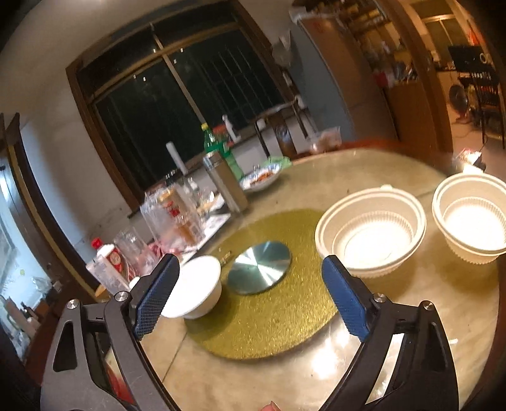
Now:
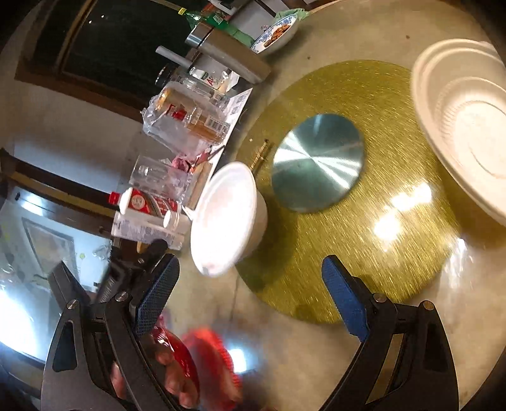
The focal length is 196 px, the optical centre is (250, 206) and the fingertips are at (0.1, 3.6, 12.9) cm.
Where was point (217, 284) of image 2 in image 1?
[163, 343]
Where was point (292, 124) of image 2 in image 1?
[250, 244]
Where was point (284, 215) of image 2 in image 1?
[231, 296]
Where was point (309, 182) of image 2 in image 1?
[251, 278]
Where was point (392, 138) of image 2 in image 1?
[309, 258]
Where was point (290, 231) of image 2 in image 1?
[233, 305]
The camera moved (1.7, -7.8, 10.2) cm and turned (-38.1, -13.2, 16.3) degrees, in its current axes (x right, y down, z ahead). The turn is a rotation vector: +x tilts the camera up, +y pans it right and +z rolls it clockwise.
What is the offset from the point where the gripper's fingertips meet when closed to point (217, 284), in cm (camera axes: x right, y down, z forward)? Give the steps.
Same point in image 1: (163, 343)
Lens distortion: too large to triangulate
Depth by eye: about 30.4 cm
Right of the camera: about -5.5 cm
Down from the camera: about 12.8 cm
From the fingertips = (right, down, depth) - fingertips = (-5.5, 12.8, 30.4) - (0.1, 3.6, 12.9) = (-5.6, 9.2, 17.5) cm
Would closing now pinch that exact spot? no
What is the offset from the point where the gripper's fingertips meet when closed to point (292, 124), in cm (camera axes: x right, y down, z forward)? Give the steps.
Same point in image 1: (250, 244)
Lens distortion: too large to triangulate
Depth by eye: about 24.0 cm
Right of the camera: about 5.5 cm
Down from the camera: about -11.0 cm
From the fingertips = (right, down, depth) - fingertips = (5.5, -11.0, 24.0) - (0.1, 3.6, 12.9) = (5.4, -14.6, 11.1) cm
Would closing now pinch that exact spot? no
